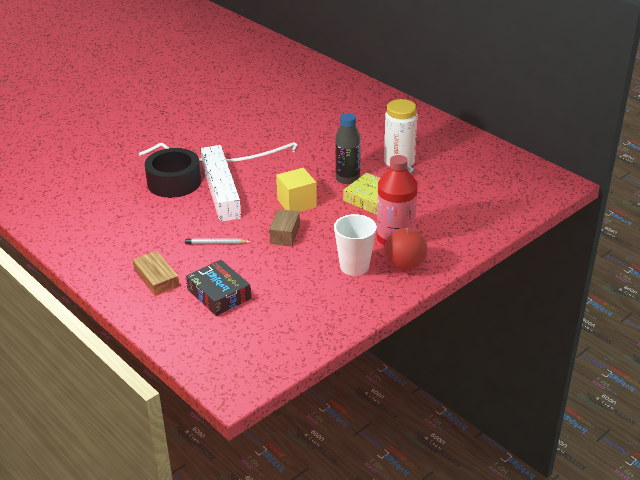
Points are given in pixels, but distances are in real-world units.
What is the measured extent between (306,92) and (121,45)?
52.7 centimetres

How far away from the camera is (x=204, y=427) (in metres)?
2.528

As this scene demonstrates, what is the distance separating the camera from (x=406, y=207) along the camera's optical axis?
1.674m

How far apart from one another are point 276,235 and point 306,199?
0.121 metres

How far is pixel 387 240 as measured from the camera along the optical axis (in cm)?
165.7

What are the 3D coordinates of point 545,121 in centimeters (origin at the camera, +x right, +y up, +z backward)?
(44.5, 23.4, -191.3)

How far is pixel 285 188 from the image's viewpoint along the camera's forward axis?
179.0cm

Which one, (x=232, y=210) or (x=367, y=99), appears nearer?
(x=232, y=210)

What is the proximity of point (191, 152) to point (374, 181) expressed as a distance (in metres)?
0.365

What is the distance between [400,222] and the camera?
168.9 cm

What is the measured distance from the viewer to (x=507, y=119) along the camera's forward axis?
6.516 feet

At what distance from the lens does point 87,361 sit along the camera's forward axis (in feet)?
4.373

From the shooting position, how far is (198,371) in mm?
1478

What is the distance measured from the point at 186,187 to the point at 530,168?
68.0 centimetres

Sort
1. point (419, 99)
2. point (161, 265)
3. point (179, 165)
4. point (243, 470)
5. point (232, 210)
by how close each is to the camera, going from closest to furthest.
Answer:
1. point (161, 265)
2. point (232, 210)
3. point (179, 165)
4. point (419, 99)
5. point (243, 470)

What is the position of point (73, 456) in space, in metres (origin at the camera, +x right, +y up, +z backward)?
(-0.406, -0.357, -1.596)

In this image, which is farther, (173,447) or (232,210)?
(173,447)

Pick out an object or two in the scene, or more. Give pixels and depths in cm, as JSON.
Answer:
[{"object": "cup", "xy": [354, 243], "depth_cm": 160.8}]
